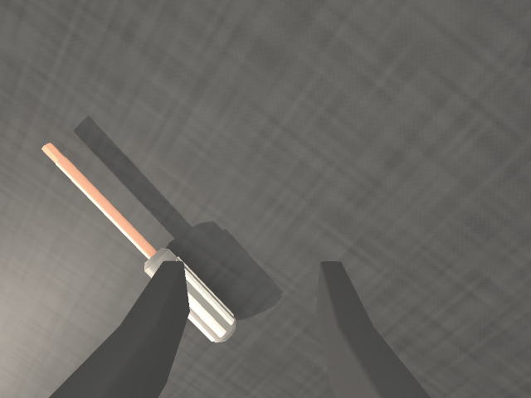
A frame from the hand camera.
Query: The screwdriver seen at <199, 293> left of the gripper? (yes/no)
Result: yes
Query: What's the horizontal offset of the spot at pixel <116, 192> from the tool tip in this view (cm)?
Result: left by 7.9 centimeters
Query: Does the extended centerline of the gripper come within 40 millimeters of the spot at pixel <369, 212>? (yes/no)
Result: no
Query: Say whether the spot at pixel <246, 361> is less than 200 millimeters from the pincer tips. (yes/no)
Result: yes
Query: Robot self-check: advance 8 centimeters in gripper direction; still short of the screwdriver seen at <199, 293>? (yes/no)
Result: no
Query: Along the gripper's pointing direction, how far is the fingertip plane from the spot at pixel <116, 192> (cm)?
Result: 7.6 centimeters
